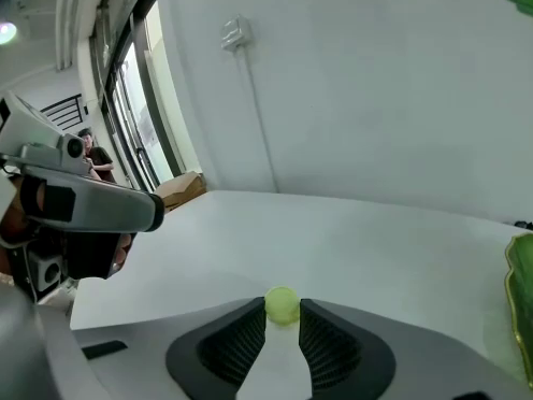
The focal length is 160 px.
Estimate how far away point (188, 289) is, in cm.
21.3
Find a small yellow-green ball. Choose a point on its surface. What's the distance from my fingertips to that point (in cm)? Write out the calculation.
Where the fingertips would meet: at (274, 299), depth: about 10.7 cm
Small yellow-green ball: at (283, 305), depth: about 8.5 cm
Forward = object depth - fingertip depth = 8.5 - 10.7 = -2.2 cm
Right of the fingertips: about 0.6 cm
Down from the fingertips: about -0.6 cm
Total distance = sqrt(forward^2 + right^2 + down^2) = sqrt((-2.2)^2 + 0.6^2 + (-0.6)^2) = 2.4 cm
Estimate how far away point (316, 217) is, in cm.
30.7
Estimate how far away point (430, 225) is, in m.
0.212
